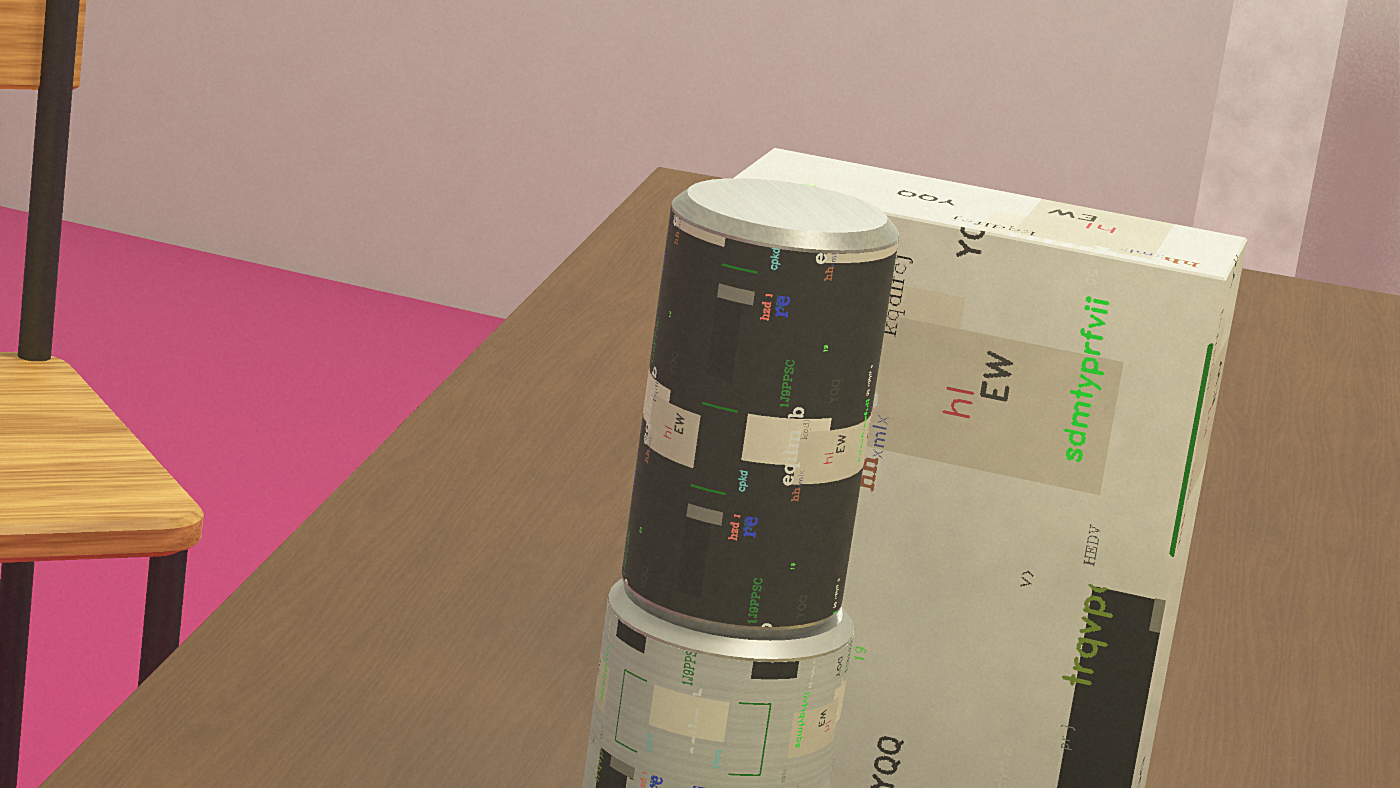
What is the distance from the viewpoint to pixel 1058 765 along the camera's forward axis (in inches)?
43.22

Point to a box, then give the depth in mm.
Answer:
(1023, 482), 1077 mm

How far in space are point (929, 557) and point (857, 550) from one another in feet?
0.080

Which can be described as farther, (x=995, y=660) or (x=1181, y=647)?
(x=1181, y=647)

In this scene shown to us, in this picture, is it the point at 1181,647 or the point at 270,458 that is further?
the point at 270,458

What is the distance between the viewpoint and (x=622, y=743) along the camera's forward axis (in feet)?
3.204

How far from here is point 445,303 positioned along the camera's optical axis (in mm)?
4821

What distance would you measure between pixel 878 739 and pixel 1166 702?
192 millimetres

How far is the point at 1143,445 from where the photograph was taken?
3.488 ft

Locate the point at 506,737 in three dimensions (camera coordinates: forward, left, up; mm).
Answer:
(1147, 67, -119)

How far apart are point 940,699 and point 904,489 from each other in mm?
73

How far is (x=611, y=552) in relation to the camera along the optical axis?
134.1cm

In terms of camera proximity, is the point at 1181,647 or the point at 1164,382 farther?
the point at 1181,647

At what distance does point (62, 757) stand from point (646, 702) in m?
2.276

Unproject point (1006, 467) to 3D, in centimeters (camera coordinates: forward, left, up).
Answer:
(107.7, -9.9, -2.4)

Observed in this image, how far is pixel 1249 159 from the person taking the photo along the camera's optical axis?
3665 millimetres

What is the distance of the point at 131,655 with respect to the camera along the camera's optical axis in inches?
134.34

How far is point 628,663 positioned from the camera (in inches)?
38.23
